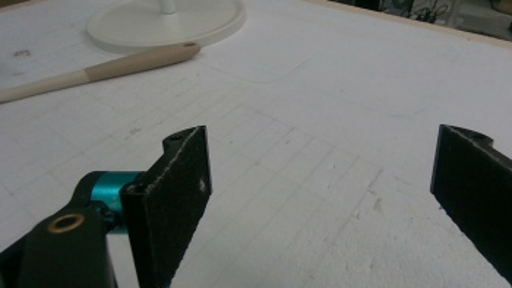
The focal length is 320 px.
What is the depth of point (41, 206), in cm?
20.5
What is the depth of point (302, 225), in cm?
19.2
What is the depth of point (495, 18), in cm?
202.2
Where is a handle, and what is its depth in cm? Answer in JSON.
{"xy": [166, 56], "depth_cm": 33.5}
